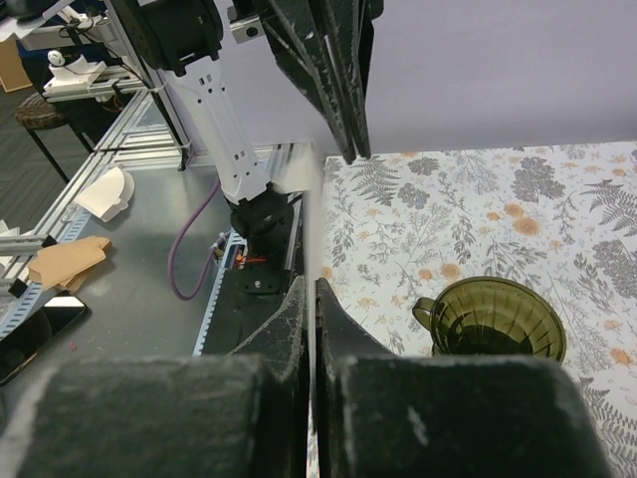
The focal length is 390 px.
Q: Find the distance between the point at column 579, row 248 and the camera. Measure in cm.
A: 60.1
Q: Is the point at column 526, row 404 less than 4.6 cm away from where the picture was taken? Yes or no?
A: Yes
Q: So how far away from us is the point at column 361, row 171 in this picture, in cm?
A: 80.2
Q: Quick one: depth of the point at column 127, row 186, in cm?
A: 86.6
